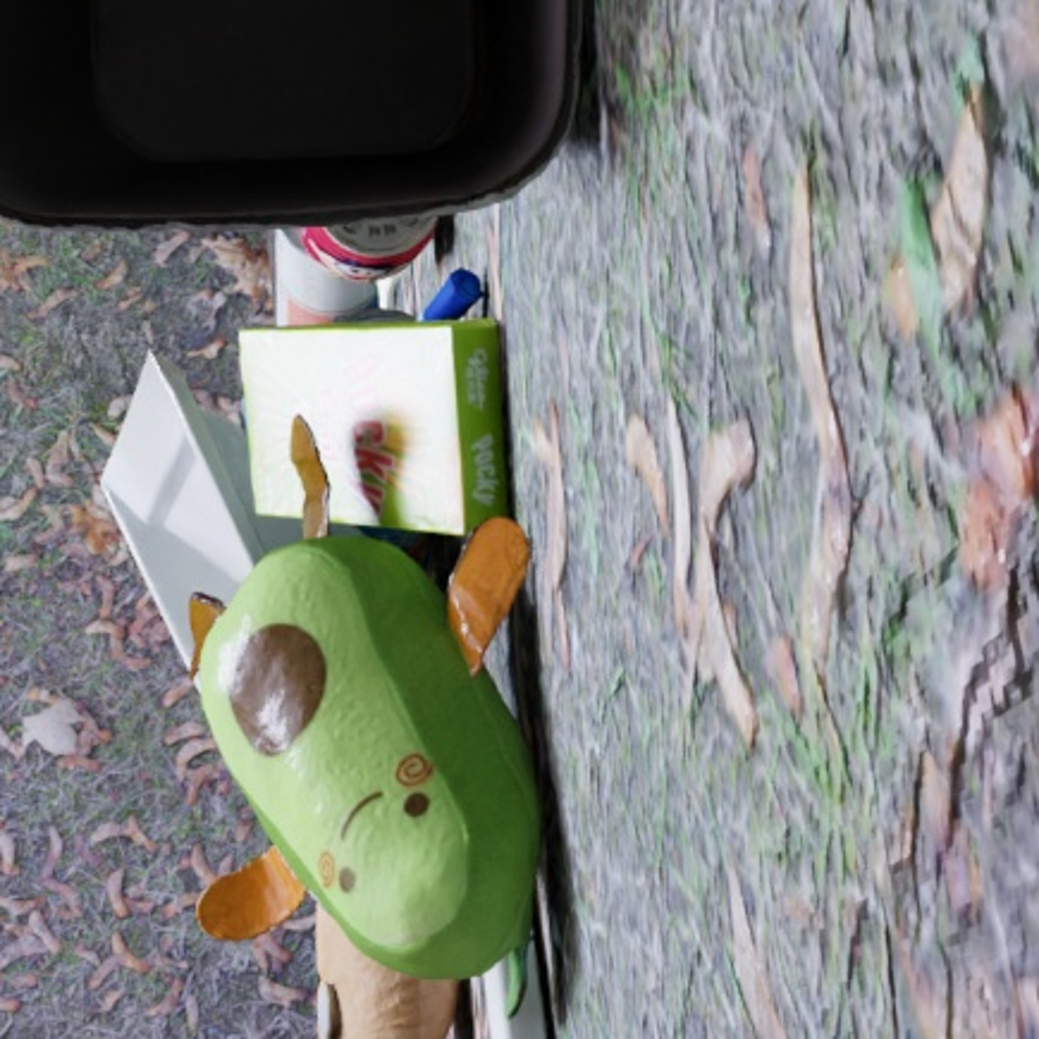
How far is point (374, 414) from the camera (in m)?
0.92
